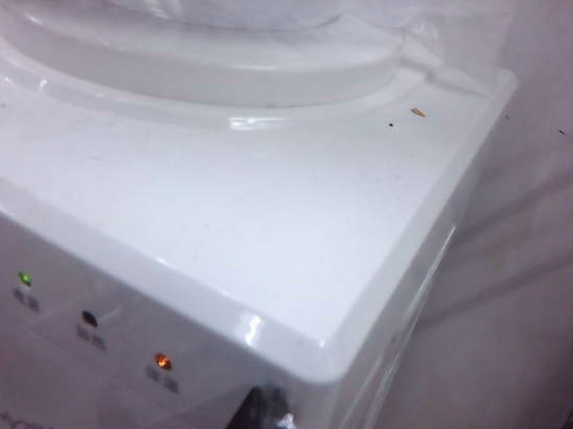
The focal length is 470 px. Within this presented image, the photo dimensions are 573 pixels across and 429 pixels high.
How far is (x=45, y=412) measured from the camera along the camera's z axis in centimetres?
17.1

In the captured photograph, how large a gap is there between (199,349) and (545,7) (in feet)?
1.005

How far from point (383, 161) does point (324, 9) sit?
0.225ft

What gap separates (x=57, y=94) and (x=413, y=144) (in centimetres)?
13.0

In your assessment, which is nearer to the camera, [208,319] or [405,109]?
[208,319]

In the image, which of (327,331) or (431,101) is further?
(431,101)

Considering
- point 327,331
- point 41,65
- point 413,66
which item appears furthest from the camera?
point 413,66

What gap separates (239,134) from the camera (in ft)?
0.544

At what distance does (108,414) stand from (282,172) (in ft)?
0.295

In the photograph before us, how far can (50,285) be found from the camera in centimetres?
12.8

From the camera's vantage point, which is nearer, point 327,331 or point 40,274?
point 327,331

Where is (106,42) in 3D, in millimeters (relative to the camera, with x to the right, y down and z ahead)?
(-64, -62, 172)

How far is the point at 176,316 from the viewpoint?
10.8cm

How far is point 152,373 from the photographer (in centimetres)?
12.3

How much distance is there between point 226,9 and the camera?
7.03 inches

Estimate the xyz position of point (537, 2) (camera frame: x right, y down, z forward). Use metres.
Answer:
(0.160, -0.135, 0.294)

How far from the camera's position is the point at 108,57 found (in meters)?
0.172

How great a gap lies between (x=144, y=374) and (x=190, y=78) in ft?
0.333

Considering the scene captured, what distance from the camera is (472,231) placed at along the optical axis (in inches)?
15.21

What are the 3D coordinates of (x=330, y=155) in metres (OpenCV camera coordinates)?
(0.015, -0.021, 0.163)

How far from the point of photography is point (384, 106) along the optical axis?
0.203 meters

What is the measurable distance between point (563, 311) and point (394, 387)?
8.20 inches

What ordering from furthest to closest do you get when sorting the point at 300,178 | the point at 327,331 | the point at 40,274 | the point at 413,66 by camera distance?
the point at 413,66, the point at 300,178, the point at 40,274, the point at 327,331
